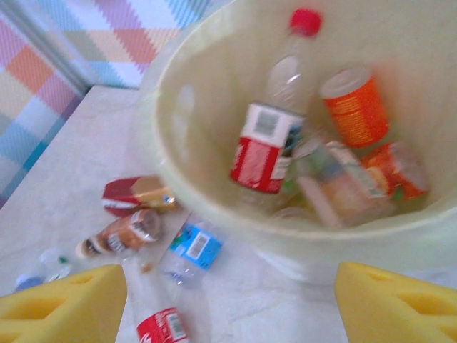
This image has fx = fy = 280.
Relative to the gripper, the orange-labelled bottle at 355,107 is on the right.
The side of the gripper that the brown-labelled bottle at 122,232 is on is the left.
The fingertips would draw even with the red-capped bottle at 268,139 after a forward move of 20.9 cm.
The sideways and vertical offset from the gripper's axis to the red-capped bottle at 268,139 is 4.2 cm right and 2.6 cm down.
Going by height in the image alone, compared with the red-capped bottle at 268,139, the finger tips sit lower.
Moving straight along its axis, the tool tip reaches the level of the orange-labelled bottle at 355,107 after 24.2 cm.
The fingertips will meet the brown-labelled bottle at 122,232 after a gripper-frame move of 17.4 cm left, 22.4 cm down and 30.6 cm forward.
